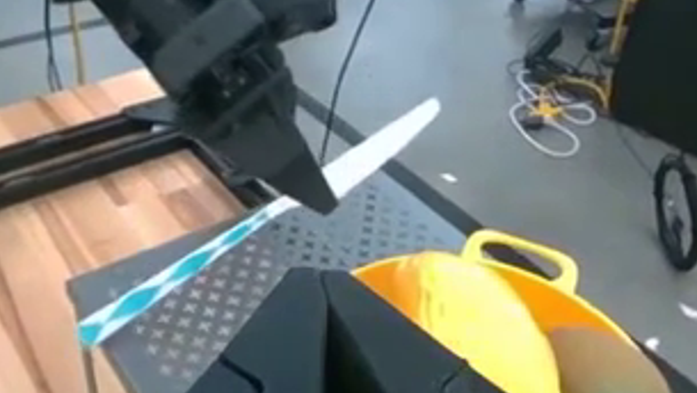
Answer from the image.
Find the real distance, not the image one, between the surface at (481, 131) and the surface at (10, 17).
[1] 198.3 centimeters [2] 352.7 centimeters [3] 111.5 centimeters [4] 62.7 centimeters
1
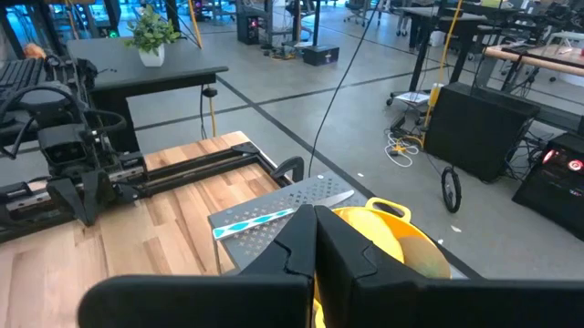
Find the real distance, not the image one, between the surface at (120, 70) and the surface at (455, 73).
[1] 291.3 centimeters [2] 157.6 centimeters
1
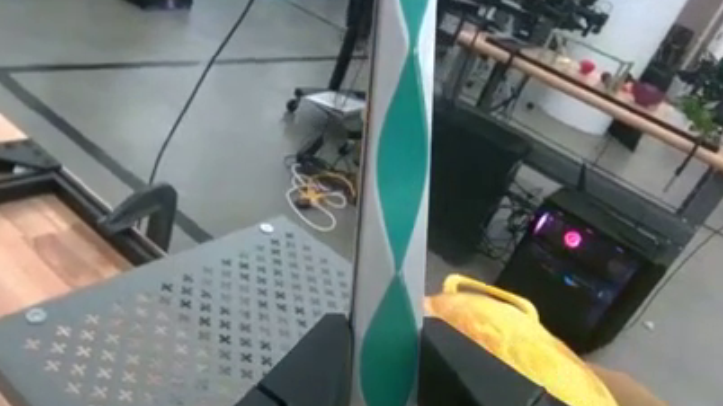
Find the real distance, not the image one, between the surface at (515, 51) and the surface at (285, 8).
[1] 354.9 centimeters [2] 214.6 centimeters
1
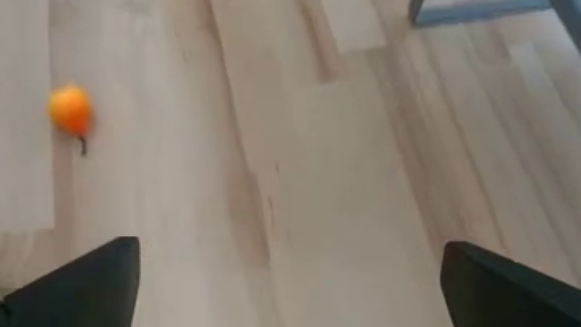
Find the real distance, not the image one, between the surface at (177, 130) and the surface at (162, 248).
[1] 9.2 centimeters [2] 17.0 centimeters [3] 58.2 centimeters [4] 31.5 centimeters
1
